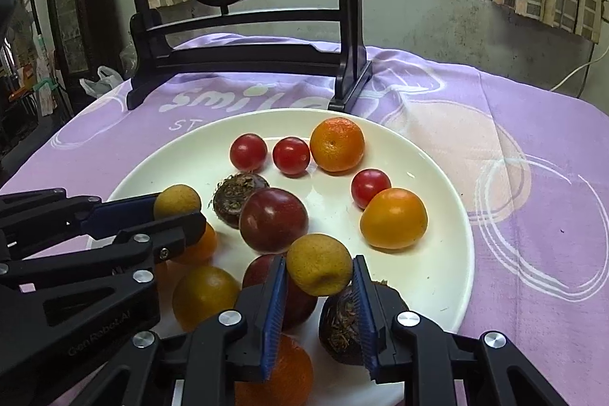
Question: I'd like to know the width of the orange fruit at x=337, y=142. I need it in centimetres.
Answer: approximately 4.2 centimetres

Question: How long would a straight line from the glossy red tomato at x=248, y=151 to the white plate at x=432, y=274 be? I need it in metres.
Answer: approximately 0.164 metres

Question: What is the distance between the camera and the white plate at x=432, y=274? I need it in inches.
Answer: approximately 6.2 inches

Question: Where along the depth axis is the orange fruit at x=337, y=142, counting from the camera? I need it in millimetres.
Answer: approximately 219 millimetres

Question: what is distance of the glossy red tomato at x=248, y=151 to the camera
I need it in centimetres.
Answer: approximately 22.8 centimetres

